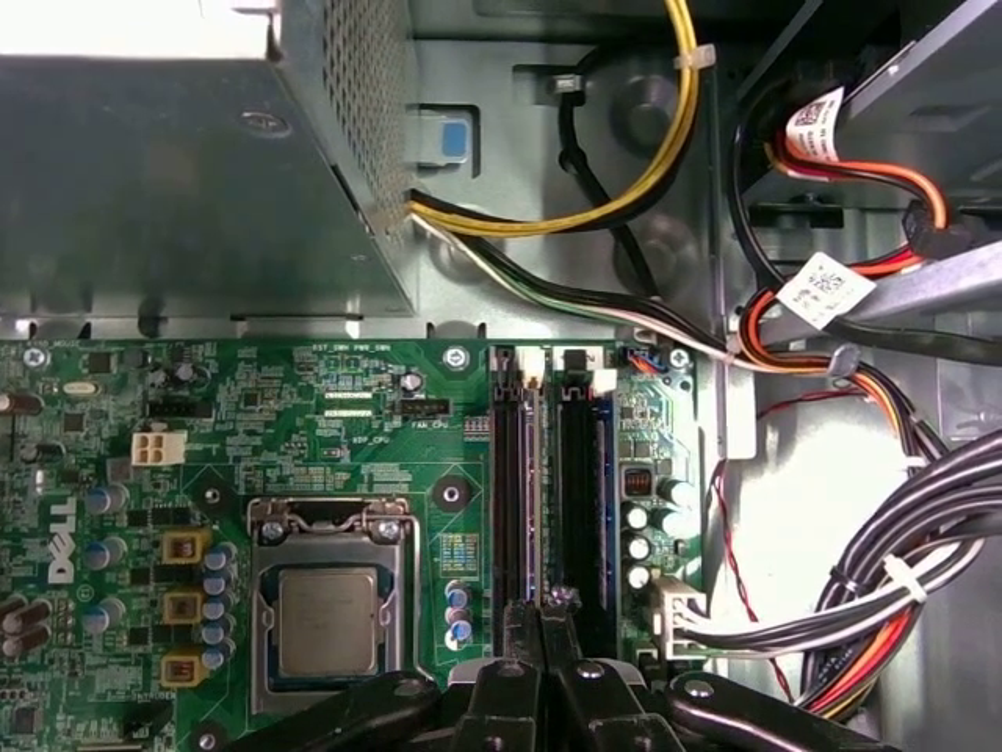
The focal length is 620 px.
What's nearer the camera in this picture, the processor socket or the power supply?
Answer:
The power supply.
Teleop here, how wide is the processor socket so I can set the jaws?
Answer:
Probably around 3.1 centimetres.
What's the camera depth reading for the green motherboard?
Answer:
19.9 centimetres, roughly.
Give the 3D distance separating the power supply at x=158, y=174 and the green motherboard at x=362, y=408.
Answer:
Close to 11.8 centimetres.
